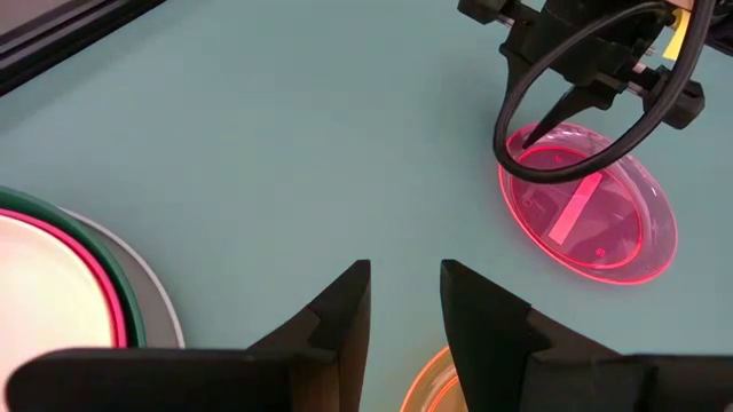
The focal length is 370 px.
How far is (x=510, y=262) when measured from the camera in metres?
0.279

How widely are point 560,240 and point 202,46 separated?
1.145ft

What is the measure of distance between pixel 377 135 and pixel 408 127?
0.102ft

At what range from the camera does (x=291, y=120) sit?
1.002 feet

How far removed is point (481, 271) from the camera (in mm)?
271

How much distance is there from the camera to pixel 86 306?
18.7cm

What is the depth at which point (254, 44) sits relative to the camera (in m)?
0.342

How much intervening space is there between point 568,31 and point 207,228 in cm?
26.7

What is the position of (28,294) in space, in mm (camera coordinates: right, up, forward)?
(-175, -44, 188)

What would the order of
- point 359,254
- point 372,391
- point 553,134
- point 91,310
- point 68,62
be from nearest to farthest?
1. point 91,310
2. point 372,391
3. point 359,254
4. point 68,62
5. point 553,134

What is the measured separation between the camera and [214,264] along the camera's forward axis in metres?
0.236

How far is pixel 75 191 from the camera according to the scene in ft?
0.793

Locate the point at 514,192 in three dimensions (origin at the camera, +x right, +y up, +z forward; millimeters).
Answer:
(122, 14, 313)

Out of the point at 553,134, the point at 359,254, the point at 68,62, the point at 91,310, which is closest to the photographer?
the point at 91,310

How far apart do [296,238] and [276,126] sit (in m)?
0.101

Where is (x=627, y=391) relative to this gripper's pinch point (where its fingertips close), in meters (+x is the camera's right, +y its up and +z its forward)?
(0.017, 0.000, -0.071)

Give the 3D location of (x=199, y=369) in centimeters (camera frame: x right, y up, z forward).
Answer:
(-1.6, -1.5, 3.5)

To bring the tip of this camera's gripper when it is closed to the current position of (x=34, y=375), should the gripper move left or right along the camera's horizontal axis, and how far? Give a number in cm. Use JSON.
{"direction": "left", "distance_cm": 4.2}

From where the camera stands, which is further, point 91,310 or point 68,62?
point 68,62

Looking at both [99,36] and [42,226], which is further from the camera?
[99,36]

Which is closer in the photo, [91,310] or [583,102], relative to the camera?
[91,310]

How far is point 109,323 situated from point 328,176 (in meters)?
0.164

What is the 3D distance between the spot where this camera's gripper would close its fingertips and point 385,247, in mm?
156

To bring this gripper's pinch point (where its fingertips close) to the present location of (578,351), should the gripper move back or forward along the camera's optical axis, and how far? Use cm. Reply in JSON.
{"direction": "back", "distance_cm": 5.2}

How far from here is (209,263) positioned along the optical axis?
23.6cm

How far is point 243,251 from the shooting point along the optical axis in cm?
24.4

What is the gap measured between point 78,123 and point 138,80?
5.6 cm
